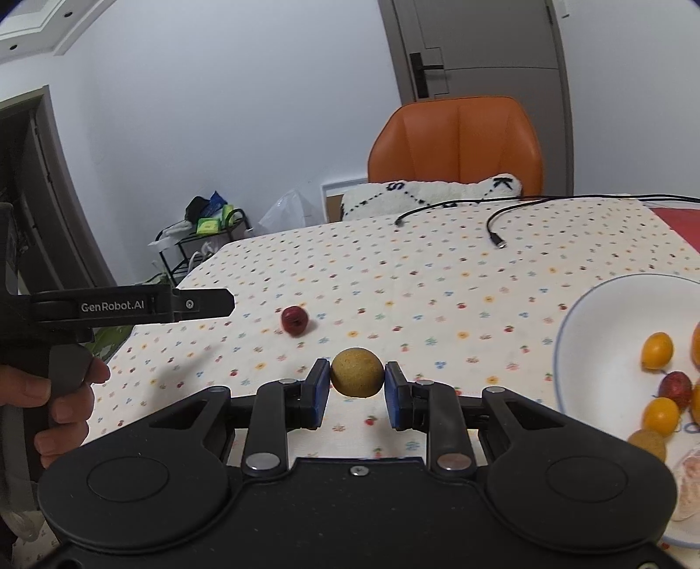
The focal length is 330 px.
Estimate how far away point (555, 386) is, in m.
0.136
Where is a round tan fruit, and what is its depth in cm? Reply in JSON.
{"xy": [357, 372], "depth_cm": 12.9}
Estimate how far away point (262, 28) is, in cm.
123.9
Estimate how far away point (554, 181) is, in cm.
145.9
